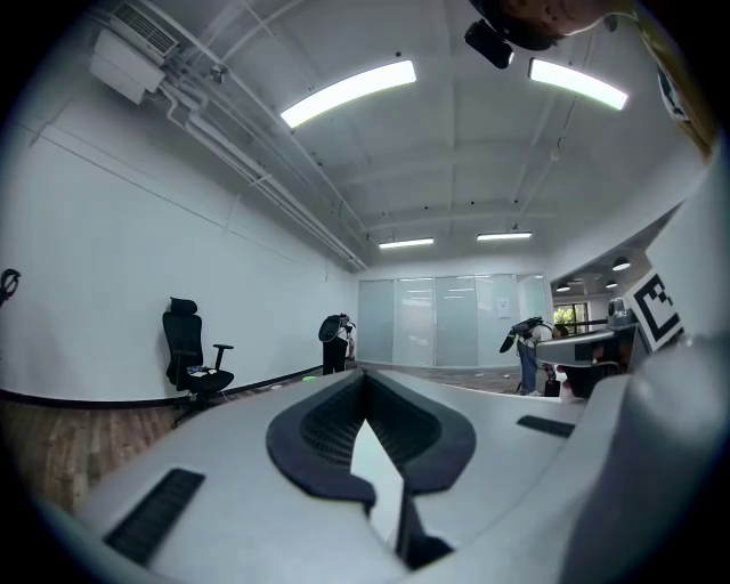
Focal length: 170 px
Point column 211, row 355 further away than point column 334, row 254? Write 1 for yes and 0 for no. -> 0
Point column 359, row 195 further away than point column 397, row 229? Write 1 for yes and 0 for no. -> 0
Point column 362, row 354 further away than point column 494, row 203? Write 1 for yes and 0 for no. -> 1
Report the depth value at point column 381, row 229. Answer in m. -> 4.5
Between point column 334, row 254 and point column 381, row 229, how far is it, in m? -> 1.4
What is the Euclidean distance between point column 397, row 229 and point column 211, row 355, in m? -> 4.6
